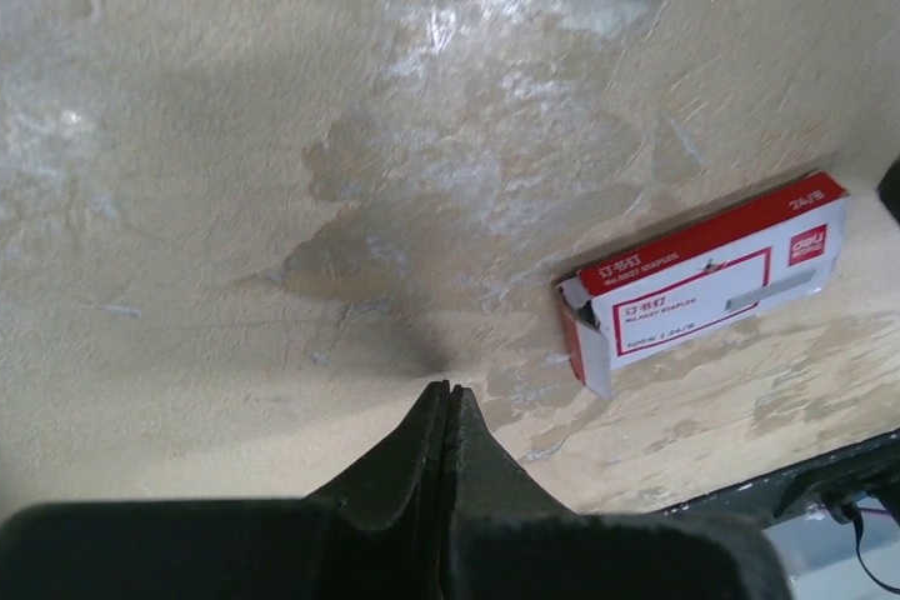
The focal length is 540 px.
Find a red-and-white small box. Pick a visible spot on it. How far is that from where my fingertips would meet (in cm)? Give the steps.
Where the fingertips would meet: pixel (450, 393), depth: about 14.8 cm
Red-and-white small box: pixel (749, 259), depth: about 13.7 cm
Forward = object depth - fingertip depth = 13.7 - 14.8 = -1.1 cm
Right of the fingertips: about 7.7 cm
Down from the fingertips: about -3.6 cm
Distance = sqrt(forward^2 + right^2 + down^2) = sqrt((-1.1)^2 + 7.7^2 + (-3.6)^2) = 8.6 cm
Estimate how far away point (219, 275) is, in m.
0.108
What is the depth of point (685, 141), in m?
0.117
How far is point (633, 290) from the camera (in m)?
0.133
